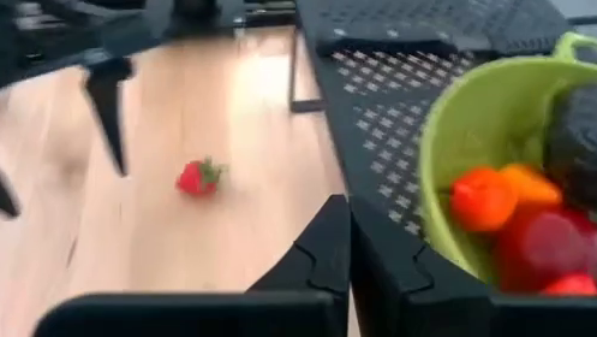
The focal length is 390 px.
To get to the fruit at pixel (484, 196) in this view, which way must the small strawberry at pixel (201, 175) slide, left or right?
Answer: Right
Check this for me: is the small strawberry at pixel (201, 175) wider than 2 cm? Reply YES or NO.
Answer: YES
The fruit at pixel (484, 196) is fixed. To meet it, should the small strawberry at pixel (201, 175) go farther from the camera or closer to the camera? Reply with one of those two words.
Answer: Closer
